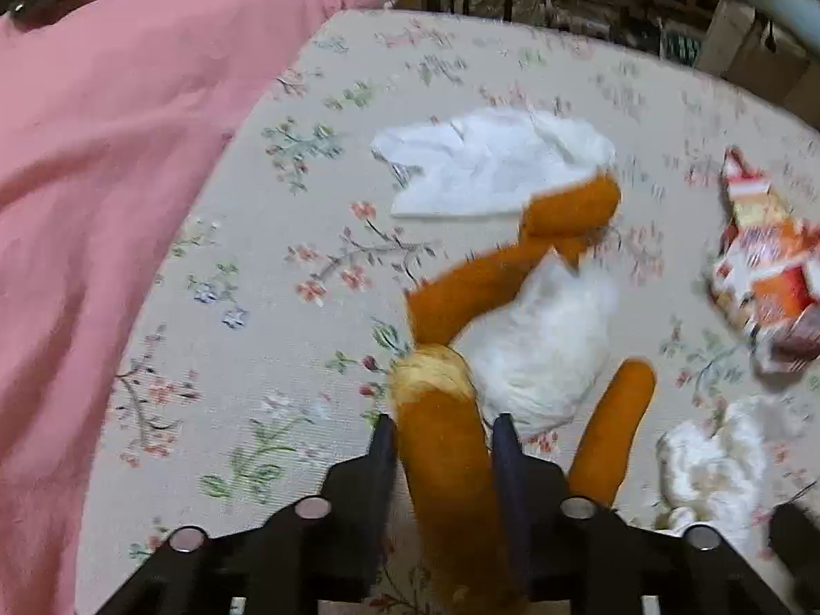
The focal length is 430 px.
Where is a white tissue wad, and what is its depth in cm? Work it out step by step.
Position in the image: (546, 342)
Opposite edges: (511, 302), (589, 391)
Size in the image = √((589 − 511)² + (391 − 302)²) = 118 px
Physical size ≈ 4.1 cm
Depth = focal length × physical size / size in the image = 430 × 4.1 / 118 = 14.9 cm
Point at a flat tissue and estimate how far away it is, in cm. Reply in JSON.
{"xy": [491, 163], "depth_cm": 18.1}
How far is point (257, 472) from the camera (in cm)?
12.0
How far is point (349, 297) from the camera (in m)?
0.153
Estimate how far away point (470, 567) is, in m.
0.098
